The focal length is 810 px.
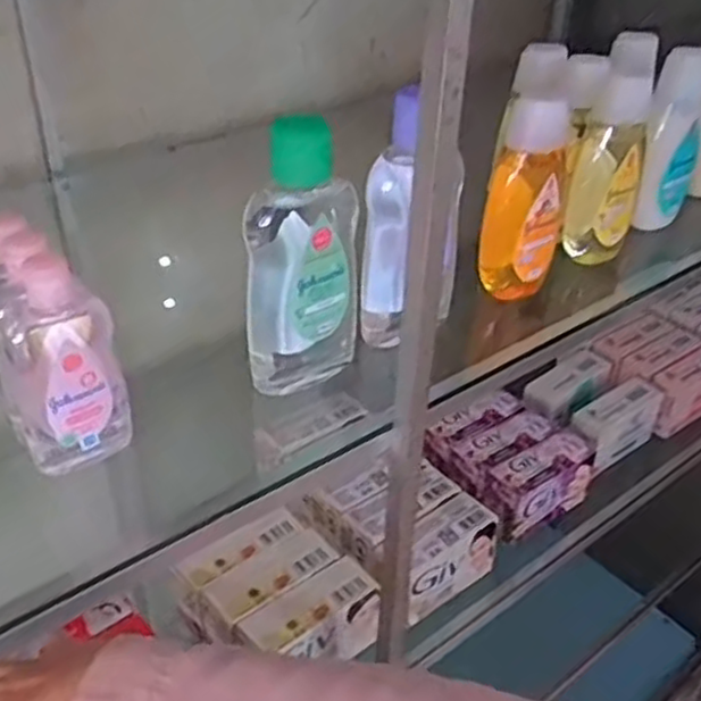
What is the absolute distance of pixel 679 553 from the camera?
109.9cm

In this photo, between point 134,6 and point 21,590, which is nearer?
point 134,6

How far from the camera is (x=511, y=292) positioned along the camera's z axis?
0.50 meters

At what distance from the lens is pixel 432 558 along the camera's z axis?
0.54 m

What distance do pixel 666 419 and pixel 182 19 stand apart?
0.56 meters

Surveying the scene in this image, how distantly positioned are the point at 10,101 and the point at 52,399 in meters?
0.38

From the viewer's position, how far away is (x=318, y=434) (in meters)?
0.64

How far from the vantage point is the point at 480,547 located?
57.2 centimetres

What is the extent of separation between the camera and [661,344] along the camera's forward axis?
0.77 m

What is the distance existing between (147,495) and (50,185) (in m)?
0.34

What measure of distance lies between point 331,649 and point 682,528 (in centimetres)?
73.0

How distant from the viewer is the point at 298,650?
19.36 inches

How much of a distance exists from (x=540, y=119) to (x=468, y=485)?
11.85 inches

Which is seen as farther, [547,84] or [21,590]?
[21,590]

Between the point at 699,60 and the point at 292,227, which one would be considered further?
the point at 699,60

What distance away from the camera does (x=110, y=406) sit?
1.154 ft

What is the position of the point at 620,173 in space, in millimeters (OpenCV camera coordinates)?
(165, -108, 498)

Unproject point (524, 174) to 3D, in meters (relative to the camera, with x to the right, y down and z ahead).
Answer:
(0.102, -0.103, 0.478)

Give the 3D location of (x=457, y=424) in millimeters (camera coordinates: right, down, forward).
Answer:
(87, 60, 659)

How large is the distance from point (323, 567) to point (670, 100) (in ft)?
1.27

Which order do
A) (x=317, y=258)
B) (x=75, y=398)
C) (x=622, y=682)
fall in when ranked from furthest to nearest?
(x=622, y=682), (x=317, y=258), (x=75, y=398)

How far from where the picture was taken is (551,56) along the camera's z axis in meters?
0.52

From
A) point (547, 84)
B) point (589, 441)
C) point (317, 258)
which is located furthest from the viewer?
point (589, 441)
